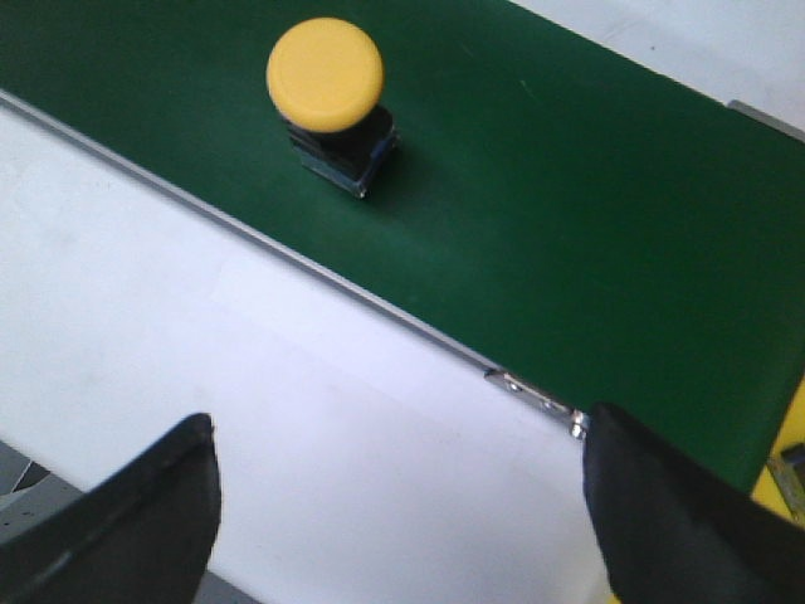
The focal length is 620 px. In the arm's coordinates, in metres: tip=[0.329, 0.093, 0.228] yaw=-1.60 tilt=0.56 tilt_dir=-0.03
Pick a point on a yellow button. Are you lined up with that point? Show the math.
Yellow button: pixel (325, 63)
Where the gripper would land: (412, 430)
Error right in the picture ≈ -0.024 m
Error up in the picture ≈ 0.117 m
Picture right, in the arm's axes = (cos(yaw), sin(yaw)) = (cos(-1.60), sin(-1.60)) = (-0.029, -1.000)
Picture up, in the arm's axes = (-sin(yaw), cos(yaw)) = (1.000, -0.029)
Move = error right × picture right + error up × picture up = -0.024 × (-0.029, -1.000) + 0.117 × (1.000, -0.029) = (0.118, 0.021) m
New position = tip + move = (0.329, 0.093) + (0.118, 0.021) = (0.447, 0.114) m
Distance to move = √(0.118² + 0.021²) = 0.120 m
Lined up (within 0.02 m)? 0.120 ≥ 0.02, so no
